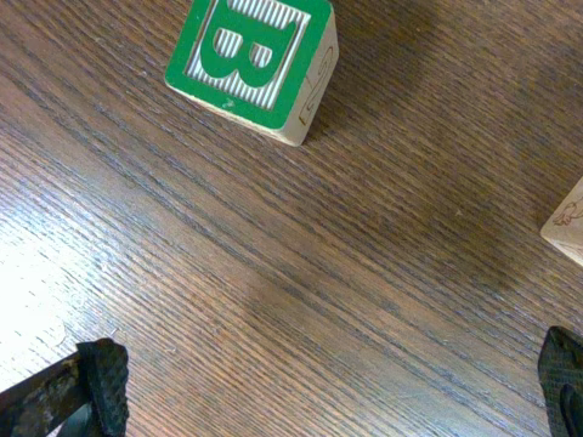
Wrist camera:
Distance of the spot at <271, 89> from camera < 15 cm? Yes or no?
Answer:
yes
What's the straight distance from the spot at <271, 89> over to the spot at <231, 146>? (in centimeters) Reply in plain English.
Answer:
Measured in 3D, the distance from the spot at <271, 89> to the spot at <231, 146> is 3.7 cm.
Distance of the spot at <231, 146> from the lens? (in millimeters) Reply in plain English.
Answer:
The depth of the spot at <231, 146> is 121 mm.
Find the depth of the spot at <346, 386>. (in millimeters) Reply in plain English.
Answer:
In this image, the depth of the spot at <346, 386> is roughly 120 mm.
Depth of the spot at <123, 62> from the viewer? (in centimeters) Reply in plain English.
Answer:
The distance from the camera to the spot at <123, 62> is 12.5 cm.
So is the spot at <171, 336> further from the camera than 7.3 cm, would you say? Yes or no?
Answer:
yes
